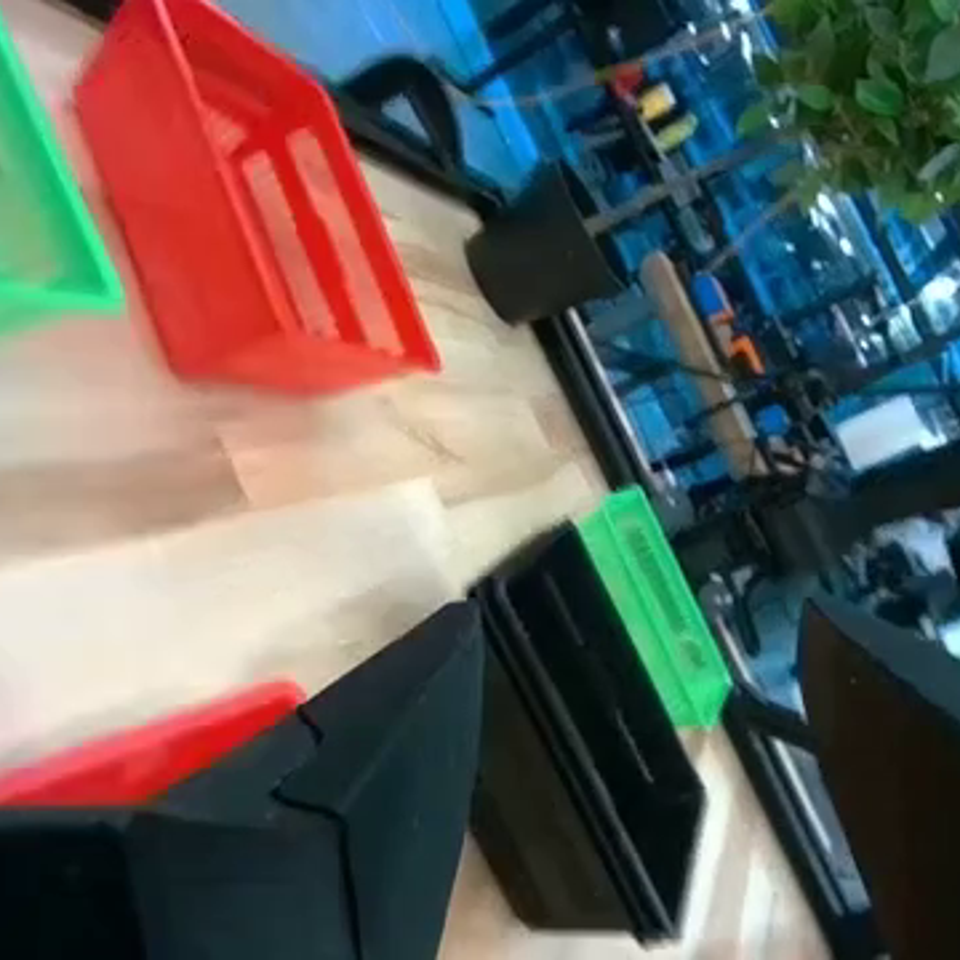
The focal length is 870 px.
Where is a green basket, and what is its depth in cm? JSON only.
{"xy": [654, 622], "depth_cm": 51.9}
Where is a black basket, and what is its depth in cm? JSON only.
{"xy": [590, 796], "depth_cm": 32.7}
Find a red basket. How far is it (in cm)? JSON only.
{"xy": [313, 292], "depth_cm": 41.9}
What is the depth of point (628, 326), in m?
2.29
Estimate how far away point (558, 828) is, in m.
0.34
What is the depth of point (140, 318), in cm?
31.1
